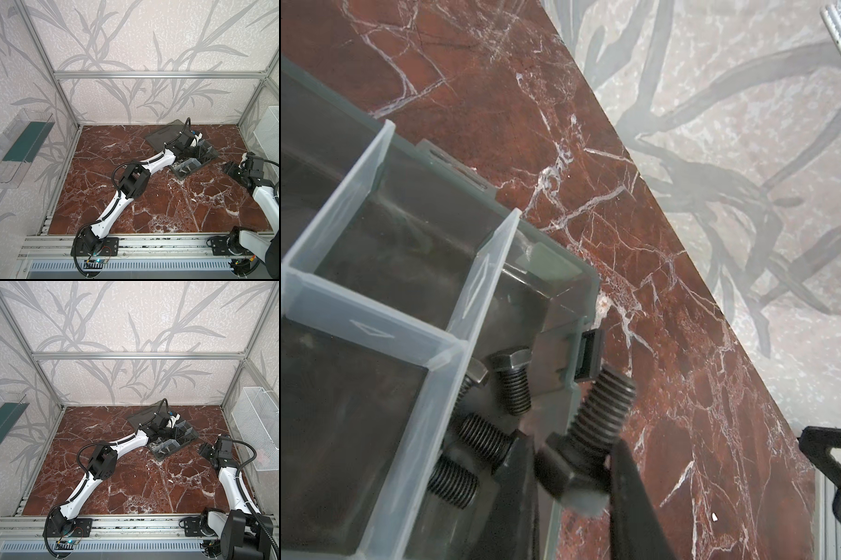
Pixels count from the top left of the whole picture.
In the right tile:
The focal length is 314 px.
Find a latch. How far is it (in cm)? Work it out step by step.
Position in the image: (587, 357)
Edge pixels: (586, 381), (594, 328)
Size in pixels = √((594 - 586)² + (381 - 328)²) = 54 px
True size ≈ 2.7 cm
Depth = focal length × true size / size in pixels = 314 × 2.7 / 54 = 15.7 cm
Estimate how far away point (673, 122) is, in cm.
39.1
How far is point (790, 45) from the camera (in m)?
0.31
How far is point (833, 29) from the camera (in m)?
0.21
